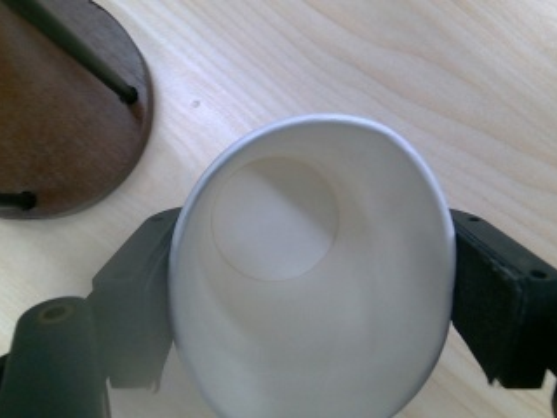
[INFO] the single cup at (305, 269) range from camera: 15.3 cm.
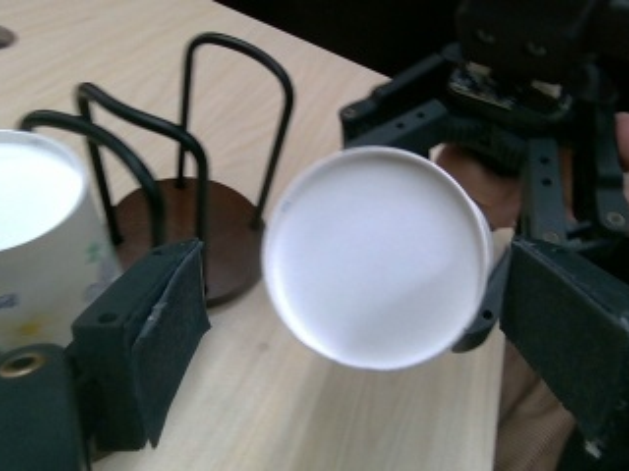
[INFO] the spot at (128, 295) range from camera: 7.3 cm.
